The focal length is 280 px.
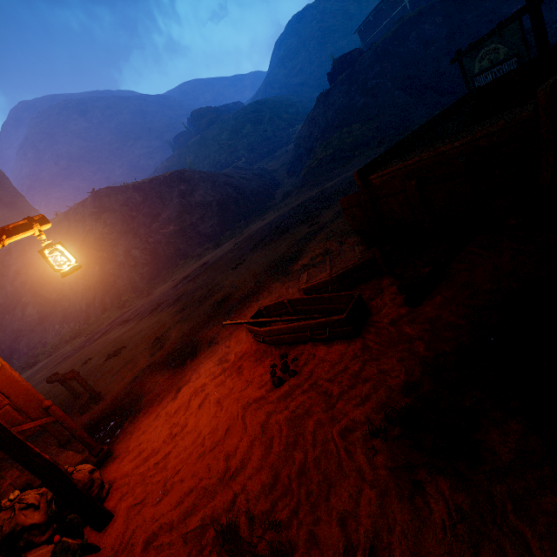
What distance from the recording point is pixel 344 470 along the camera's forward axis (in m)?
2.07

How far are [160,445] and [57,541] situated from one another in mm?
1173

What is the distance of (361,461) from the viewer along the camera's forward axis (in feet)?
6.63

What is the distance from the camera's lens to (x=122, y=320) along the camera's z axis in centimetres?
1655

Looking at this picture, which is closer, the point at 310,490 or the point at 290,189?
the point at 310,490

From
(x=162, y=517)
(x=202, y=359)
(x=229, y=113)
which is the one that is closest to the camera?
(x=162, y=517)

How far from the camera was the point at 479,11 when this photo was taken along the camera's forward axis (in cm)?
2259

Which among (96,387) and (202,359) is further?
(96,387)

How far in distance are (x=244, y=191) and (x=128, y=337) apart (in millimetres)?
25828

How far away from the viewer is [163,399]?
470 cm

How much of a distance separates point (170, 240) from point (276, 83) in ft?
236

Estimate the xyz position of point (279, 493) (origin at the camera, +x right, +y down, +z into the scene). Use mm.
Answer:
(10, 1680, 2172)

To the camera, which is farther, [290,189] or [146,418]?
[290,189]

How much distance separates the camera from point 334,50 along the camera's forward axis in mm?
66750

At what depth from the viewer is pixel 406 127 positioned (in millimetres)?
20859

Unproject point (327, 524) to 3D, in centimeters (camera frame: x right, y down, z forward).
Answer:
(32, 160, 182)

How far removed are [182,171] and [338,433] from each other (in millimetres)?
36535

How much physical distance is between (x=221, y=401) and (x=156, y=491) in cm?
112

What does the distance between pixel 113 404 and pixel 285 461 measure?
4952 mm

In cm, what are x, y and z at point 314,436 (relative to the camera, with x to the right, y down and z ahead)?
(32, 139, 245)

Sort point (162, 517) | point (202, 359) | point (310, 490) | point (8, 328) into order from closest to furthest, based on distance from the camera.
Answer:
point (310, 490)
point (162, 517)
point (202, 359)
point (8, 328)

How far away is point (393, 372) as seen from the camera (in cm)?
256

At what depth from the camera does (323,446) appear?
7.59 ft
